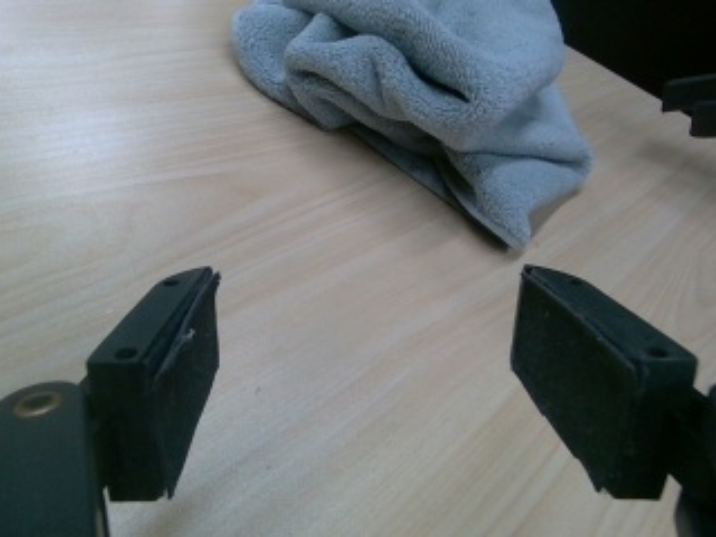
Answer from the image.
Q1. At what distance from the camera does the towel near (428, 90) appear, in inches?
A1. 8.9 inches.

Q2. From the camera, how far is the point at (173, 90), in inches?
A2. 10.0 inches.

Q3. how far is the point at (173, 90) from the towel near (428, 90) in real life
Answer in inches.
A3. 5.3 inches.

Q4. Is the point at (198, 242) farther from the camera than the point at (587, 79), or is it the other way around?
A4. The point at (587, 79).

Q5. Where along the depth axis is the point at (325, 90), counting from the camera, in inches?
A5. 10.1 inches.

Q6. Which of the point at (184, 27) and the point at (647, 137) is at the greater distance from the camera?
A6. The point at (647, 137).

Q7. How far is the point at (484, 182) from where the picture was taken, in inches?
A7. 9.7 inches.

